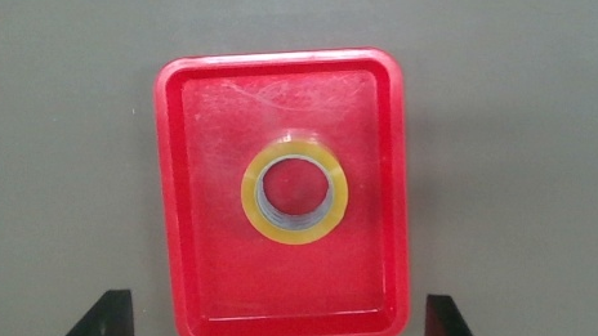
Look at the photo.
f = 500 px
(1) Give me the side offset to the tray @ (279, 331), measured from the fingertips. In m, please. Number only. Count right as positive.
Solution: -0.029
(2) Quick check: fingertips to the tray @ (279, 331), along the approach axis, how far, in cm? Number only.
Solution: 38.4
